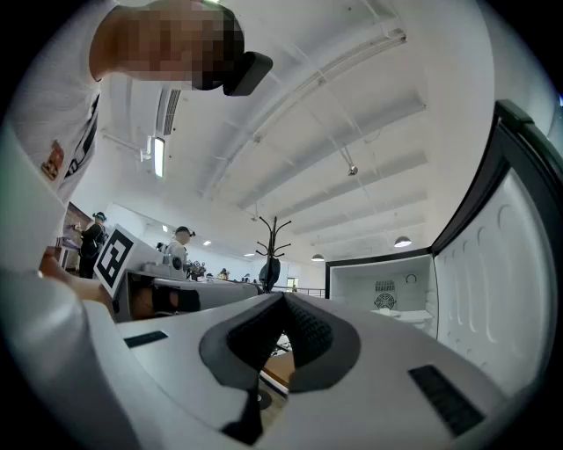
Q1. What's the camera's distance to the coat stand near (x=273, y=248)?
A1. 1.68 metres.

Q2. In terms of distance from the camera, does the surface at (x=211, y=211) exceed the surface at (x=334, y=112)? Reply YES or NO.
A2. YES.

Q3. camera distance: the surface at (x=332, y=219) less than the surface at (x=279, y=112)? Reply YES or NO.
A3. NO.

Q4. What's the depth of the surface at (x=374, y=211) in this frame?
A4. 4.64 metres.

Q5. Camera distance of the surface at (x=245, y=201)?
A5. 5.35 metres.

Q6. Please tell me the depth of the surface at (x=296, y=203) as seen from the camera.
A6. 5.15 metres.

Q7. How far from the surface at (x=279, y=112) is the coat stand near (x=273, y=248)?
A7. 2.71 metres.

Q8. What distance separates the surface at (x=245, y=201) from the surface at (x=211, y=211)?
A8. 1.58 metres.

